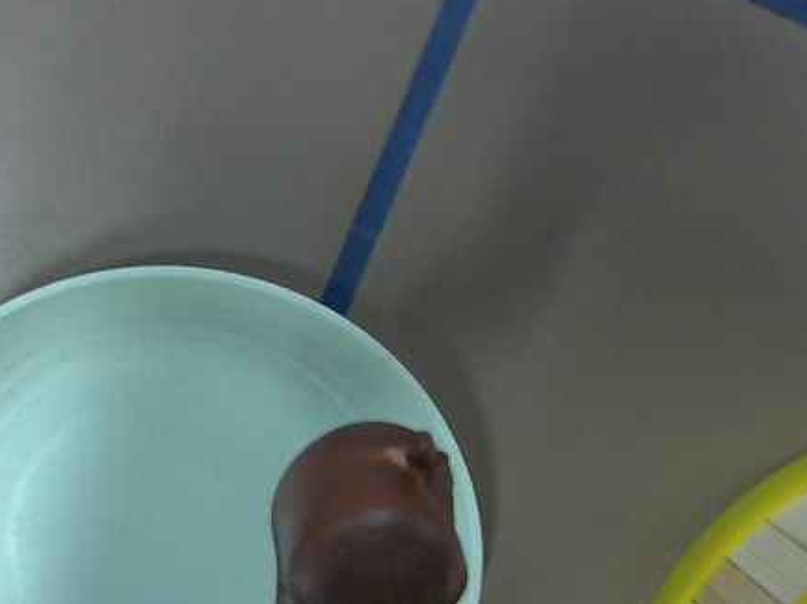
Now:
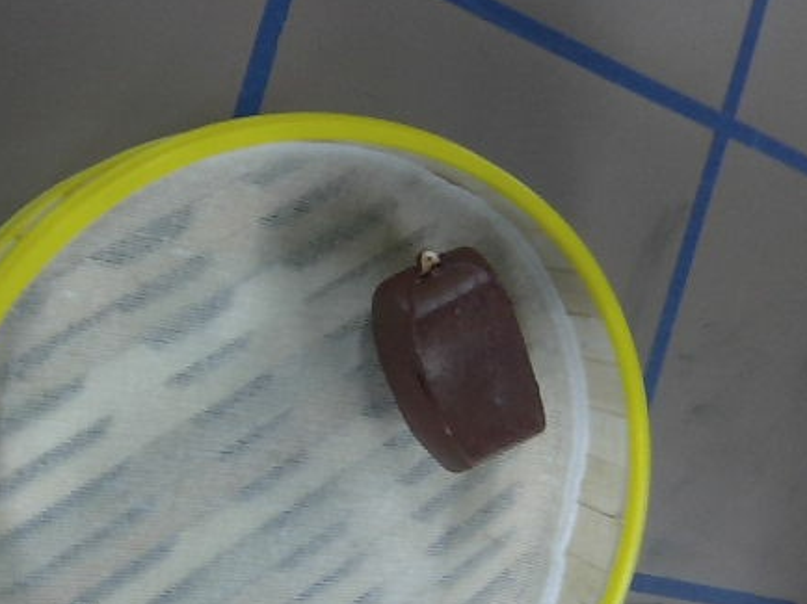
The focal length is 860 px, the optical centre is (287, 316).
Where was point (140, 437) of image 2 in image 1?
out of view
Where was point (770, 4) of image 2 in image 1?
out of view
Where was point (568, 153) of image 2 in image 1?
out of view
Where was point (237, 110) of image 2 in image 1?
out of view
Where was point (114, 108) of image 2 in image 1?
out of view
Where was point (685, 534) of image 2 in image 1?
out of view
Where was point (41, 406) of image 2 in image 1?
out of view
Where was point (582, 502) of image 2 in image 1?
out of view
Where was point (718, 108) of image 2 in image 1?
out of view
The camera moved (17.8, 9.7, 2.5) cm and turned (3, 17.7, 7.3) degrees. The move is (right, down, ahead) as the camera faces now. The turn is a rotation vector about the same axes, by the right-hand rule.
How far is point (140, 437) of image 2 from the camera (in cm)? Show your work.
In image 1: out of view, so can't triangulate
Depth by eye ≈ 25.1 cm
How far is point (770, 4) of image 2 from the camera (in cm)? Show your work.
In image 1: out of view, so can't triangulate
Depth by eye ≈ 43.5 cm
